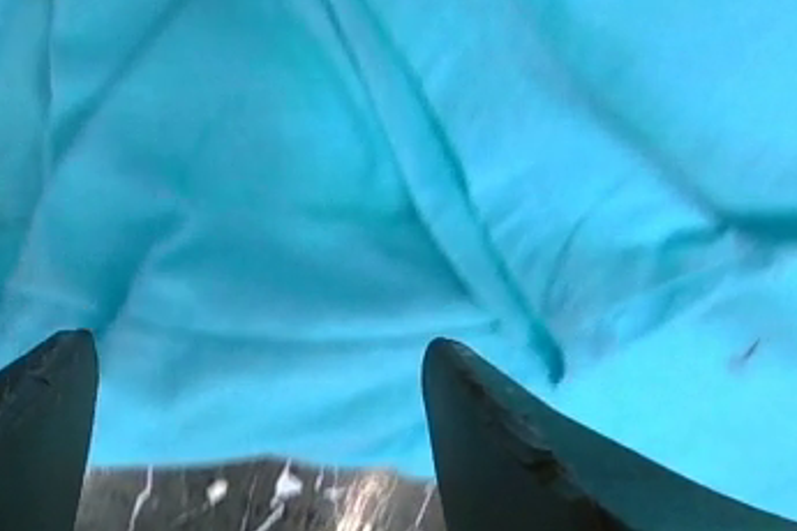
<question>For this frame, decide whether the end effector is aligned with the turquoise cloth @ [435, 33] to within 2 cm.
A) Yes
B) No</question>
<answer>B) No</answer>
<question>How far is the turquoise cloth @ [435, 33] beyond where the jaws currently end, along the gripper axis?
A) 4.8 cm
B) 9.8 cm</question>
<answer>B) 9.8 cm</answer>
